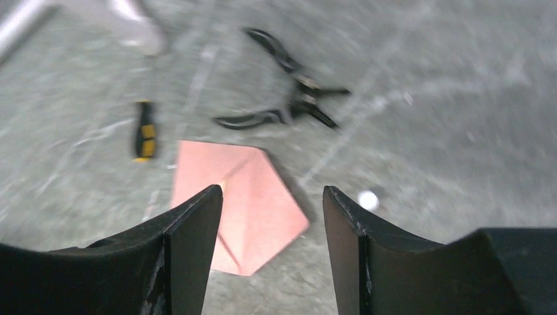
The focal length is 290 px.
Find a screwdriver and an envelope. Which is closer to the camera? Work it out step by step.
Screwdriver: at (146, 129), depth ≈ 38.8 cm
Envelope: at (263, 220), depth ≈ 35.0 cm
Depths: 35.0 < 38.8
Answer: envelope
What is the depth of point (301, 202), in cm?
35.0
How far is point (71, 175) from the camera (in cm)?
43.7
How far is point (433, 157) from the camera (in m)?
0.314
